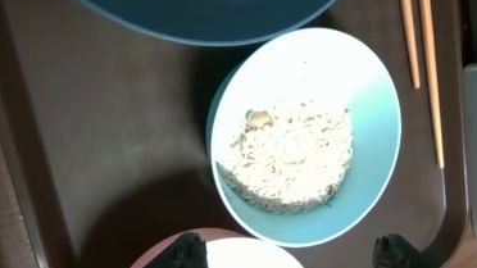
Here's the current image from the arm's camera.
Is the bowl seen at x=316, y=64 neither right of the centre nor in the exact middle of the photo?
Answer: no
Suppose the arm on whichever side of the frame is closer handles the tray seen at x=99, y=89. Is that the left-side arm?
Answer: yes
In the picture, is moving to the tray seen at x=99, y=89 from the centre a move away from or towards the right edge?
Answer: away from
